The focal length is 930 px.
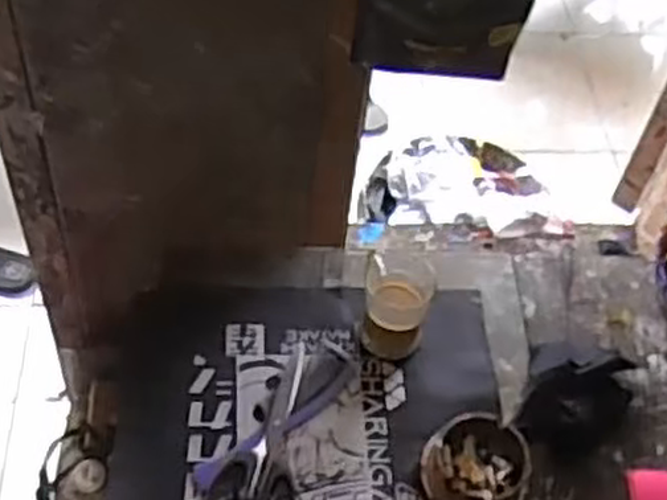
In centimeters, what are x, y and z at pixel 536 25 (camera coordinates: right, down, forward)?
(48.7, -53.8, 225.5)

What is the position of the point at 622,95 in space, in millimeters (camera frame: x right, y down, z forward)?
(635, -339, 2071)

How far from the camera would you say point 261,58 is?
86.5 cm

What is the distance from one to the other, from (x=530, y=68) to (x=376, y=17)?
156.0 cm

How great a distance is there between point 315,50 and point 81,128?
264 millimetres

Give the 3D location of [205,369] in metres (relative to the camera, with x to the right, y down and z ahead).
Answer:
(-0.125, 0.117, 0.909)

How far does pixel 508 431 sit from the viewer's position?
85.2cm

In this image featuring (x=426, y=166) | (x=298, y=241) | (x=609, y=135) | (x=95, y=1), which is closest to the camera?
(x=95, y=1)

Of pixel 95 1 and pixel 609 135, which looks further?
pixel 609 135

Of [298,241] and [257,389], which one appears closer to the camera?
[257,389]

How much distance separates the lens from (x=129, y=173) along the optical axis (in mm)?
981

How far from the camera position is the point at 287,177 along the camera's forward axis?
3.145 feet

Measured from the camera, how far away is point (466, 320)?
96.8 cm

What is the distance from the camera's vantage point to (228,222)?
962mm

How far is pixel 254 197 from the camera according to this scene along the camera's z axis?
3.155ft

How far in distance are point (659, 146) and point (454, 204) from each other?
1.162 ft

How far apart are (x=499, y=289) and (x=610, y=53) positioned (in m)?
1.358

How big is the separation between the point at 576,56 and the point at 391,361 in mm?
1475

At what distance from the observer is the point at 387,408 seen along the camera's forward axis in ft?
2.972

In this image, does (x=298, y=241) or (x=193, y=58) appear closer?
(x=193, y=58)

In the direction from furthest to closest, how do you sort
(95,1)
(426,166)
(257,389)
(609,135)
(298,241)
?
(609,135) > (426,166) > (298,241) > (257,389) > (95,1)

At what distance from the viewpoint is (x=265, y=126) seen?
91.7 cm

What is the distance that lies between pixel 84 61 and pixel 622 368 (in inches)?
24.28
